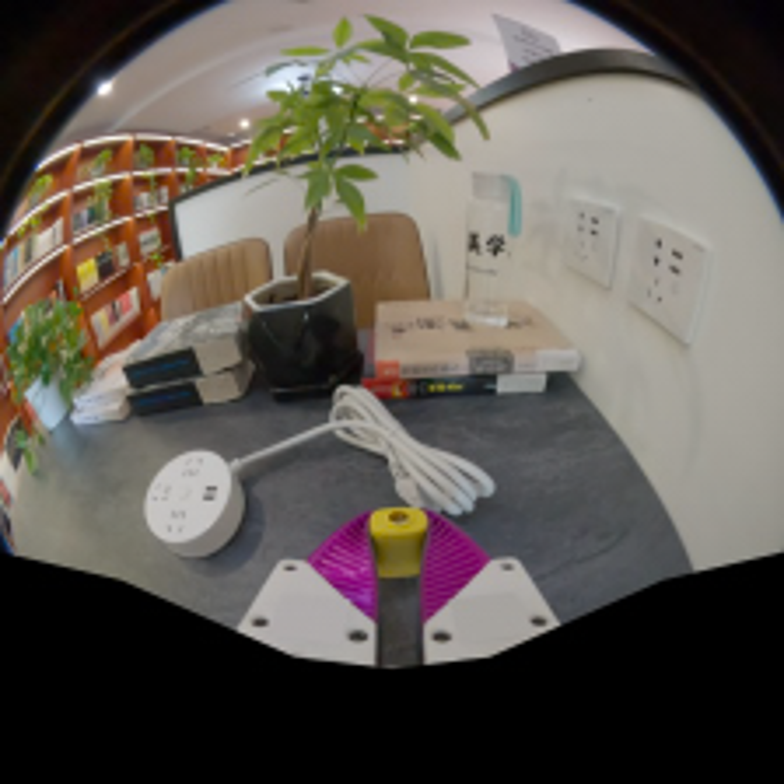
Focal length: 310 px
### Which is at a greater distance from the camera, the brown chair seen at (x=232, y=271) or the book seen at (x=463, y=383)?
The brown chair is deeper.

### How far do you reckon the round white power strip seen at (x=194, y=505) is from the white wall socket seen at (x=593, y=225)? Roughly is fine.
~46 centimeters

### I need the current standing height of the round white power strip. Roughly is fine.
Its top is 3 centimeters up.

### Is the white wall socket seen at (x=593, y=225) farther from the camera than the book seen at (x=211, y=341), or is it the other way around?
It would be the book.

